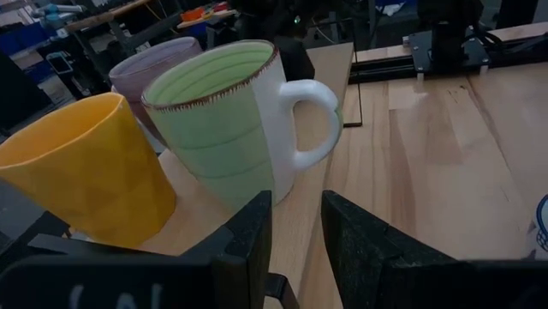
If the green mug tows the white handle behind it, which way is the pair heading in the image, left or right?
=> Left.
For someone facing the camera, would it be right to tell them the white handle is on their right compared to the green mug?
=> No.
